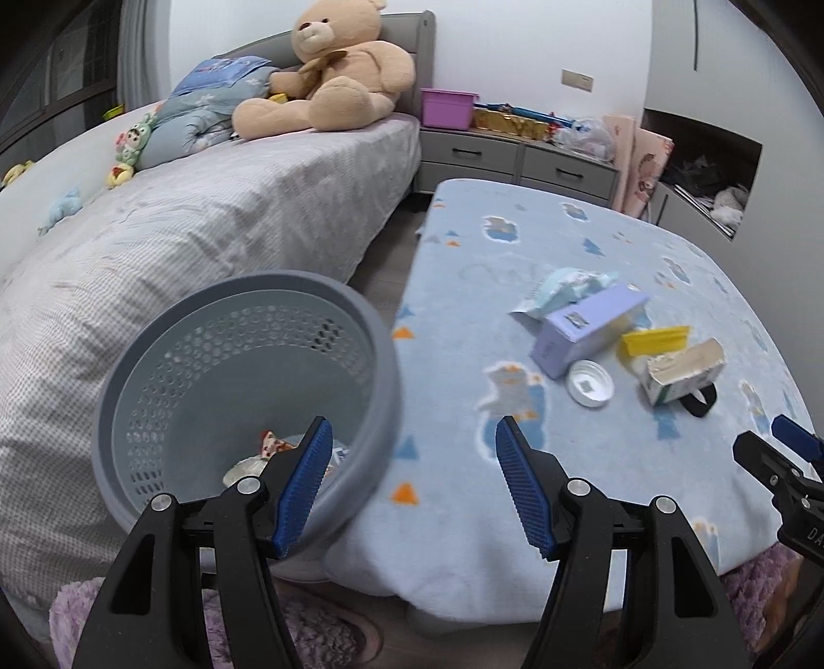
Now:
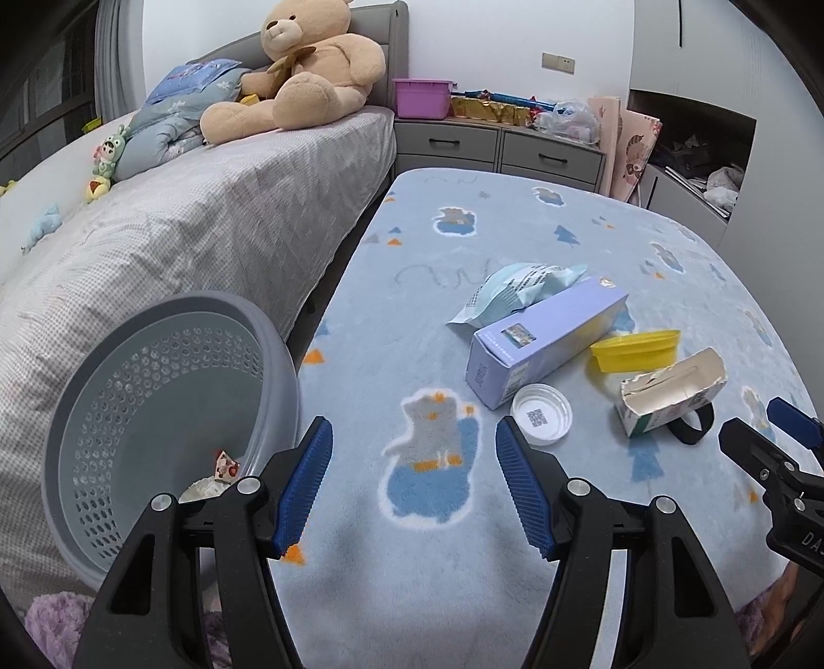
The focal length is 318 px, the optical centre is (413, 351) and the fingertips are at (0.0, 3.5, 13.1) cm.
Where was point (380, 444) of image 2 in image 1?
[472, 402]
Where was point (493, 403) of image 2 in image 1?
[555, 373]
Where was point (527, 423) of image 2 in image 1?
[579, 389]
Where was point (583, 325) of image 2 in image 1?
[614, 320]
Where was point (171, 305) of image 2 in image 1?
[247, 282]
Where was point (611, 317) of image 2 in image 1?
[633, 316]
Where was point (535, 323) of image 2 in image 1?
[585, 313]
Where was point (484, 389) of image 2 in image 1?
[549, 362]
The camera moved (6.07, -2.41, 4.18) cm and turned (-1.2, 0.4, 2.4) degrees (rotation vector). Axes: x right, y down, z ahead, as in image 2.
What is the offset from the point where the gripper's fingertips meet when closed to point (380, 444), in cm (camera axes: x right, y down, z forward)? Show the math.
In image 1: (472, 402)
Lens distortion: small
With the camera's turn undone = (472, 402) rotated by (1.2, -0.4, -2.4) degrees = (471, 393)
Shift in x = 471 - 380 = 91 px
Pixels from centre = 471 - 413 = 58 px
Depth = (focal length * move right - pixels from centre * move ahead) / shift = (318 * 6.07 - 58 * 4.18) / 91 = (1930.26 - 242.44) / 91 = 1687.82 / 91 = 18.5 cm
Right of the camera ~ -2.0 cm
Down from the camera ~ 5.7 cm
Offset = (right, down, depth) - fingertips = (-2.0, 5.7, 18.5) - (0.0, 3.5, 13.1) = (-2.0, 2.2, 5.4) cm
Would the fingertips close on that exact spot? no
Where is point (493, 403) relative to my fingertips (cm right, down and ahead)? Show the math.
In image 1: (555, 373)
Lens distortion: too large to triangulate
Depth by eye ~ 18.8 cm
Right of the camera ~ 4.9 cm
Down from the camera ~ 3.2 cm
Offset = (right, down, depth) - fingertips = (4.9, 3.2, 18.8) - (0.0, 3.5, 13.1) = (4.9, -0.3, 5.7) cm
Would the fingertips close on that exact spot? no
